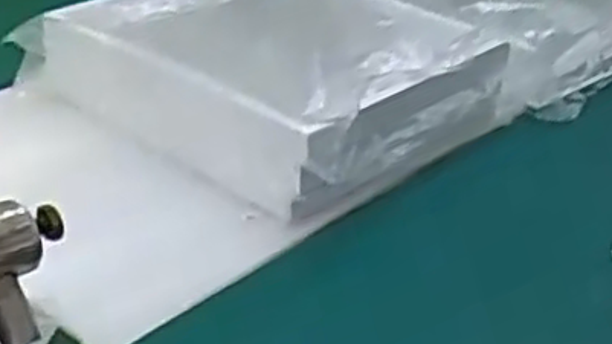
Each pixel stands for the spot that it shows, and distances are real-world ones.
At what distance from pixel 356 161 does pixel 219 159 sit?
107mm

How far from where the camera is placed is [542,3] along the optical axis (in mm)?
1018

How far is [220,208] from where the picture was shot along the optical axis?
2.564ft

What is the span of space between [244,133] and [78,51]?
0.619 ft

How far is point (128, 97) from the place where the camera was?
0.834 meters

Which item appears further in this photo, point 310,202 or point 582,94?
point 582,94

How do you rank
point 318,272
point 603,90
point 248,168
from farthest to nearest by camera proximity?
point 603,90 > point 248,168 > point 318,272

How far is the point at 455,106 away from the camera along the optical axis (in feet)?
2.657

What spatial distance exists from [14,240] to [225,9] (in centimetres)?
53.0

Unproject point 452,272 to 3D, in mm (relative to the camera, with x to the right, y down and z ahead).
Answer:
(99, 68, 683)

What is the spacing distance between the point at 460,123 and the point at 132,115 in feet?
0.877

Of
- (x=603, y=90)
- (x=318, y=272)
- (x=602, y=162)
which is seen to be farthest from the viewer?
(x=603, y=90)

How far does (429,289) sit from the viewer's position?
0.678m

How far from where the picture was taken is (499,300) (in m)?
0.676

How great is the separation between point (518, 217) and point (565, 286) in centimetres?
8.5

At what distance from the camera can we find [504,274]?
2.244 ft

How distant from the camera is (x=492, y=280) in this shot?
68.1 cm

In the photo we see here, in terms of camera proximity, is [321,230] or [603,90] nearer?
[321,230]

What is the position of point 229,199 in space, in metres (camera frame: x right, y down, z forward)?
(-0.058, 0.021, 0.776)

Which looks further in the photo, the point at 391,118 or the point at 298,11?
the point at 298,11

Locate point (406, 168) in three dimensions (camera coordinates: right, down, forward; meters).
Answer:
(0.078, -0.002, 0.789)

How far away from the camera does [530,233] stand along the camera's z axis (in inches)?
28.60

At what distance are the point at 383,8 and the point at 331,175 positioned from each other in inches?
9.41
